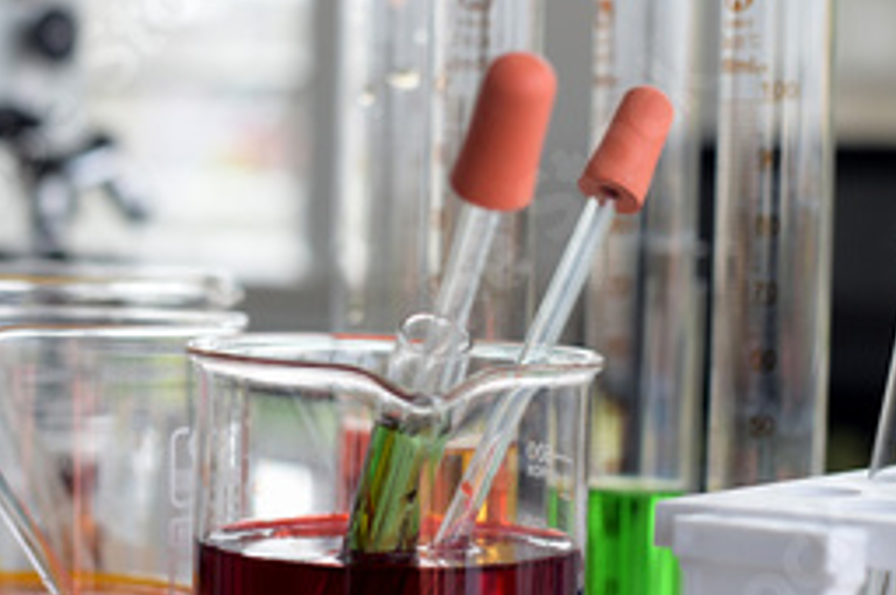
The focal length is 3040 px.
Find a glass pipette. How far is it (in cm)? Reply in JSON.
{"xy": [442, 327], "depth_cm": 60.0}
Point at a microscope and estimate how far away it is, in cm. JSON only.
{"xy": [15, 99], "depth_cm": 168.2}
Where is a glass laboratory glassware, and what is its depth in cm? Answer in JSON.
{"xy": [642, 327], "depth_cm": 77.7}
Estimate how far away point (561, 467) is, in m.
0.634
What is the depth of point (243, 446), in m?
0.624
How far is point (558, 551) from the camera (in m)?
0.630
